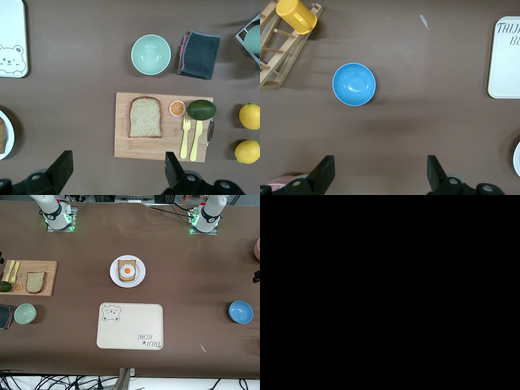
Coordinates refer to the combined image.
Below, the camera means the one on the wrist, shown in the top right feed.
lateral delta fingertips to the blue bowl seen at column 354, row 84 Estimate: 0.12 m left.
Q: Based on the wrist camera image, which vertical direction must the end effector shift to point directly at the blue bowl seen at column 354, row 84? Move the hand up.
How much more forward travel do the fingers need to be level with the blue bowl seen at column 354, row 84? 0.37 m ahead.
